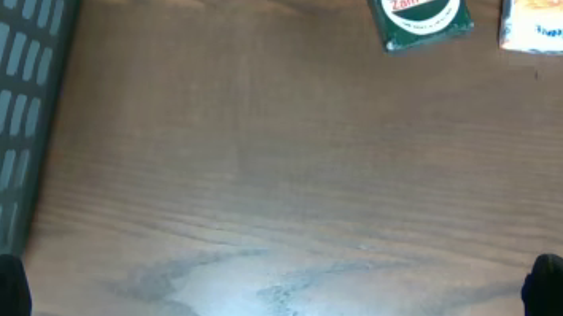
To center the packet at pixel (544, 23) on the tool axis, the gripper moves 193 millimeters to the right and 36 millimeters down.
